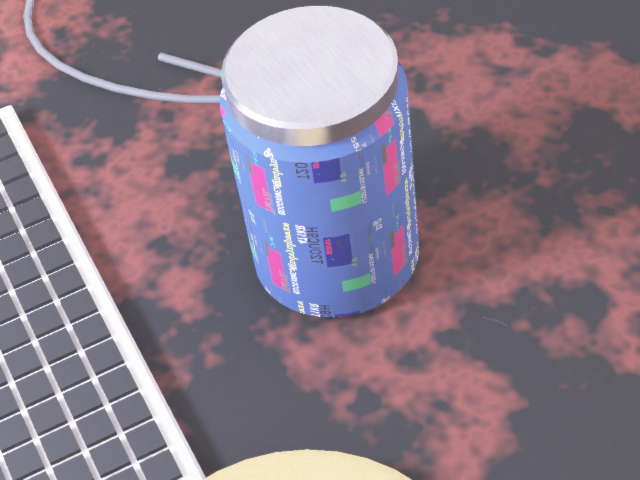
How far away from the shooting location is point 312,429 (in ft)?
2.24

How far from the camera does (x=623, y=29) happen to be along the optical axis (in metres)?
0.84

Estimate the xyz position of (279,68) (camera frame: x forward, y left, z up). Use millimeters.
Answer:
(639, 19, 79)

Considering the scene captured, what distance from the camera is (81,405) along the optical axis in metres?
0.69

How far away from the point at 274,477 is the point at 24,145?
0.913 feet

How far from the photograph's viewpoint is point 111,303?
2.392 feet

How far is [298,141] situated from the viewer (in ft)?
2.04

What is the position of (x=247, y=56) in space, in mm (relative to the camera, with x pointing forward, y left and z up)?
(647, 34, 86)

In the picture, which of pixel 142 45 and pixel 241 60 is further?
pixel 142 45

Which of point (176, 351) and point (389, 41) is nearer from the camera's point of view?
point (389, 41)

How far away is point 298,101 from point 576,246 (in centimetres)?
19.8

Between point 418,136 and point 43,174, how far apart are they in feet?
0.71

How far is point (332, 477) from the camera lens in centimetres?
64.6

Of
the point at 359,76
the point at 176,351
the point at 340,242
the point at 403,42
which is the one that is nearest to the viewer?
the point at 359,76

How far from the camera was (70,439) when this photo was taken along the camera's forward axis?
674mm

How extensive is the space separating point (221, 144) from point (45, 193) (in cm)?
10.7

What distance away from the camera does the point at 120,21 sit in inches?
35.21
